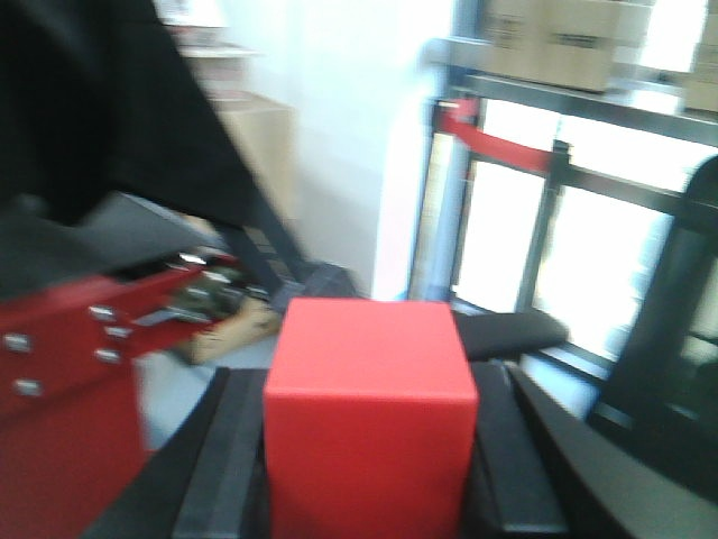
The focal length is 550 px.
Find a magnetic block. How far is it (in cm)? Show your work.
Pixel: (373, 398)
Edge pixels: (265, 418), (475, 418)
Size in the image = 475 − 265 = 210 px
Real size ≈ 3.0 cm
Depth = focal length × real size / size in the image = 550 × 3.0 / 210 = 7.9 cm
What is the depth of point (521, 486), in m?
0.075
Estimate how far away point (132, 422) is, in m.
0.834
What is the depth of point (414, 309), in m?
0.102
